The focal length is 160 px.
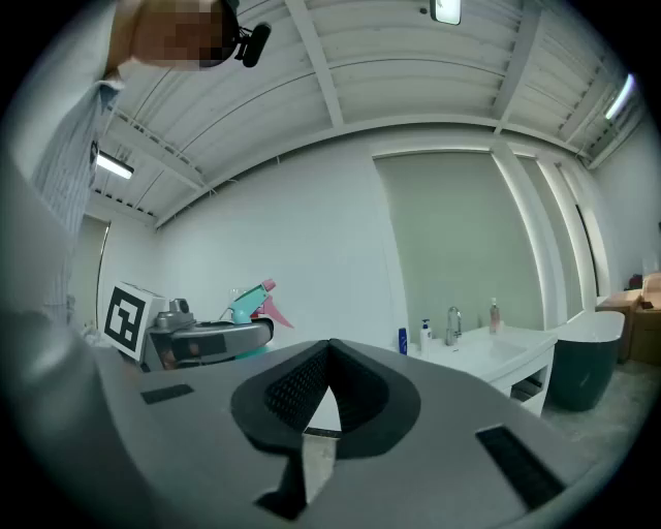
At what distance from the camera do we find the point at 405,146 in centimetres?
131.8

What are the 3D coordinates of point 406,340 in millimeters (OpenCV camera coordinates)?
(485, 487, 876)

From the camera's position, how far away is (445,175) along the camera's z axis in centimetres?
125.6

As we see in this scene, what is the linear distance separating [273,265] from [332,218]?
2.125 feet

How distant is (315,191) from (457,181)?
4.725 feet

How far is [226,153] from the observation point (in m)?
1.43

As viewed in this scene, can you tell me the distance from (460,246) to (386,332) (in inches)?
38.40

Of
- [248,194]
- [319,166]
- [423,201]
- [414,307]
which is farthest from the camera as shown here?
[248,194]

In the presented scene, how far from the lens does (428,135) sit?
1.18 metres

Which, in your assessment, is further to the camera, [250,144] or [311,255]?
[250,144]

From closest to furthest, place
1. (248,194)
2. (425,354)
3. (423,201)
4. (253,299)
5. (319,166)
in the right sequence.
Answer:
1. (253,299)
2. (425,354)
3. (423,201)
4. (319,166)
5. (248,194)

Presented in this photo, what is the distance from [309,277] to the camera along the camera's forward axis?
1207 millimetres

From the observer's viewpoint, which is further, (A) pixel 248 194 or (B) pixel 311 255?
(A) pixel 248 194

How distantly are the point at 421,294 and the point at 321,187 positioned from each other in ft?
4.18

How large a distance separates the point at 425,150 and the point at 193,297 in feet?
10.62

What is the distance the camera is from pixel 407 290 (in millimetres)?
1173

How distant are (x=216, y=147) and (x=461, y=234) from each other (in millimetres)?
2718

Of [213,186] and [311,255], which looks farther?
[213,186]

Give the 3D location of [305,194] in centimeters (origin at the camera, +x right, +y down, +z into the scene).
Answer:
(-23.3, -64.9, 138.4)

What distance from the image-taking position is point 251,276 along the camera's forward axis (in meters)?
1.37

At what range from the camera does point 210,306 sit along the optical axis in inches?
58.04

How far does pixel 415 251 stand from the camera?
3.982ft

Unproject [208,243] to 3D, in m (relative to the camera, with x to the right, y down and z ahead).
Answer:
(-1.548, -0.261, 1.680)
